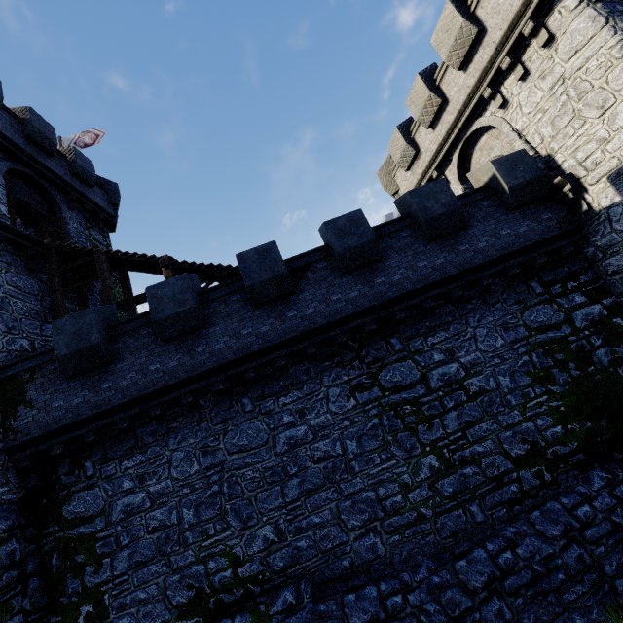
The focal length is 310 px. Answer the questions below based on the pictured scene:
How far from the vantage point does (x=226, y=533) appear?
8.60 meters

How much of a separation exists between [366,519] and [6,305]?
541 inches

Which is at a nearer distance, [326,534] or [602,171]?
[326,534]

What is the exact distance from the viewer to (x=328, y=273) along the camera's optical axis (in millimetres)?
10141

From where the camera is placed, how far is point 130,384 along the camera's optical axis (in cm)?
943

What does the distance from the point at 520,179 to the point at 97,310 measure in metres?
14.2

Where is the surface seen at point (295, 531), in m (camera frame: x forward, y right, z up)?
(8.53, -0.44, -6.04)

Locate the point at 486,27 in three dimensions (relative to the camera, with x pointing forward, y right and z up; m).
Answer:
(10.66, 5.98, 9.71)

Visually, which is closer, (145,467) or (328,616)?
(328,616)

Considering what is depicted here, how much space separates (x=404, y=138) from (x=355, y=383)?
42.0 ft

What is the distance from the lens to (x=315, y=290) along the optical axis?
393 inches

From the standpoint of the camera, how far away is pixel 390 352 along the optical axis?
32.1 feet

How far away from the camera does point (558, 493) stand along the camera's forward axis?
8414mm

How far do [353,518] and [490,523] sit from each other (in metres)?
3.64

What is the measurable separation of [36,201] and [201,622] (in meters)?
18.3

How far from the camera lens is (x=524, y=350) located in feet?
31.5

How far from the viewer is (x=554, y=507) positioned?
8.12m

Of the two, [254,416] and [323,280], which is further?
[323,280]

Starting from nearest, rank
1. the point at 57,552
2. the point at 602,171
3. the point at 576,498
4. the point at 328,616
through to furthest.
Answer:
1. the point at 328,616
2. the point at 576,498
3. the point at 57,552
4. the point at 602,171

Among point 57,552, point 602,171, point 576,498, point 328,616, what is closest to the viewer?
point 328,616

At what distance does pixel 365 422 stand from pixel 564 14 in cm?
1318

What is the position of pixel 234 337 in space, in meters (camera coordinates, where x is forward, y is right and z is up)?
(9.68, -2.40, -0.80)

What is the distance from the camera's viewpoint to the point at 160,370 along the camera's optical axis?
31.2ft
